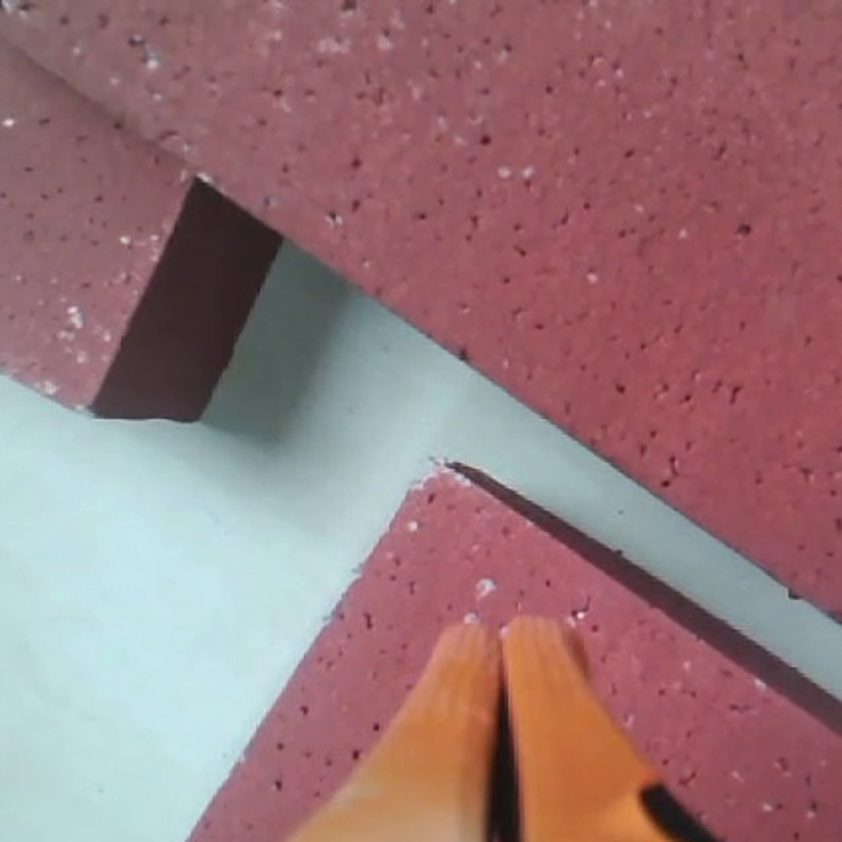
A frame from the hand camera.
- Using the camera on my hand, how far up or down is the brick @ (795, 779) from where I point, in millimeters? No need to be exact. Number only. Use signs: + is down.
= 55
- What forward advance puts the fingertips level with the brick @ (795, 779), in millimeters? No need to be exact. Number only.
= 50
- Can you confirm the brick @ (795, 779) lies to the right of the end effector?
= yes
